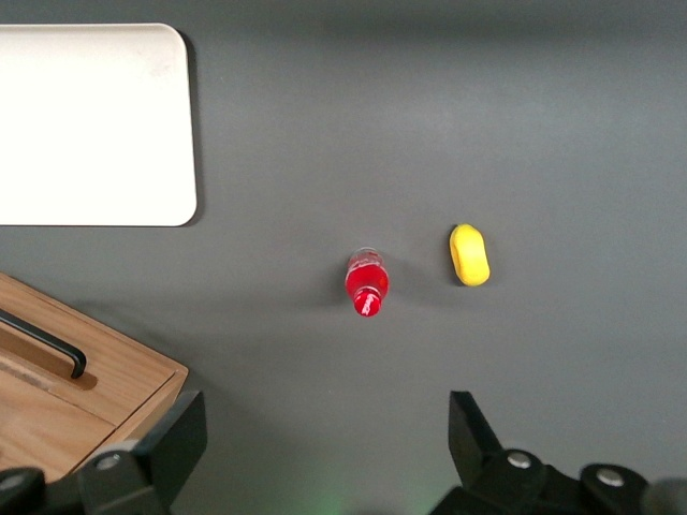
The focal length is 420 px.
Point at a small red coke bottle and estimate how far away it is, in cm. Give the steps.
Pixel: (366, 278)
Edge pixels: (345, 282), (388, 282)
Apparent span = 388 - 345 = 43 px
True span: about 5.1 cm
Distance from the camera = focal length * true span / apparent span = 420 * 5.1 / 43 = 49.8 cm
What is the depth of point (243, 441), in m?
0.664
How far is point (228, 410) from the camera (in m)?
0.654
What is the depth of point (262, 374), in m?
0.641
